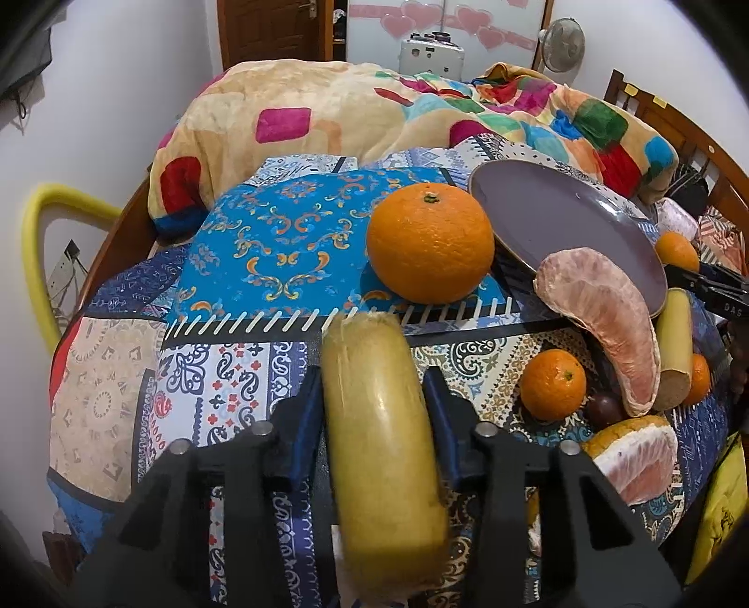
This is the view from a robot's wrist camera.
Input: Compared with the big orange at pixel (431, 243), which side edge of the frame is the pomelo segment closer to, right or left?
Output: right
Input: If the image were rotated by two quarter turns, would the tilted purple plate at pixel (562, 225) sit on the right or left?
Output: left
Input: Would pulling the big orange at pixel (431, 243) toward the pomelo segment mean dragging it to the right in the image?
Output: yes
